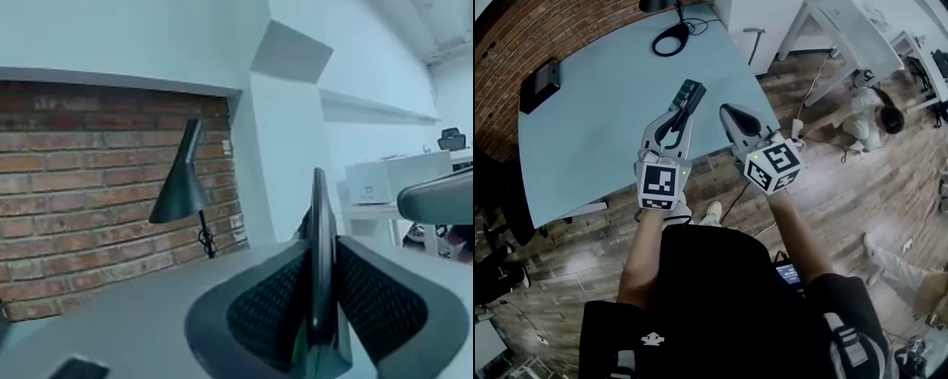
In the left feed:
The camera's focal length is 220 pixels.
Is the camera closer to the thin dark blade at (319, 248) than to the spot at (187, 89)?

Yes

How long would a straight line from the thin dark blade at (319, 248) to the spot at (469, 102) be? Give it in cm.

540.3cm

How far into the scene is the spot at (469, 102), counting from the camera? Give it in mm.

2444mm

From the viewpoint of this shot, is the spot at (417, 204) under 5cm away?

No

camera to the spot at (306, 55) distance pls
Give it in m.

0.757m

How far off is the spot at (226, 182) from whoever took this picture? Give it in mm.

906mm

